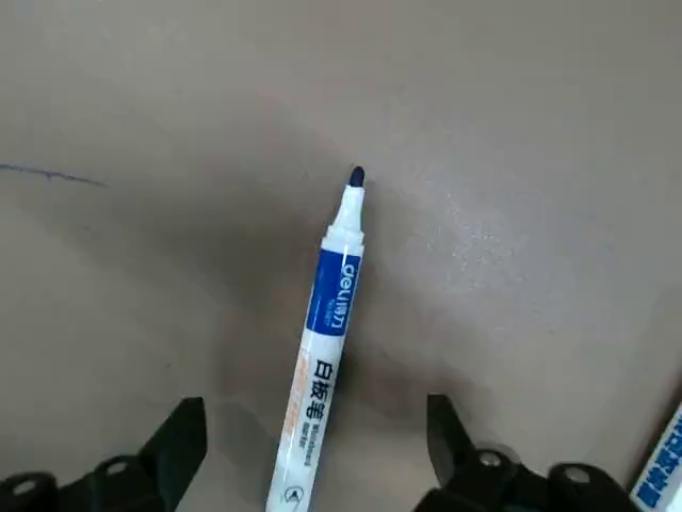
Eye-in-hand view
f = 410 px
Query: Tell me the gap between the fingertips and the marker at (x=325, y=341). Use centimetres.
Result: ~3.0 cm
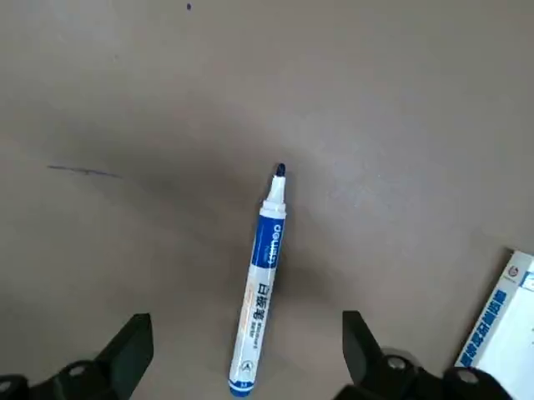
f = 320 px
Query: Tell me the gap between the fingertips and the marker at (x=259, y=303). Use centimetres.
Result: ~2.7 cm
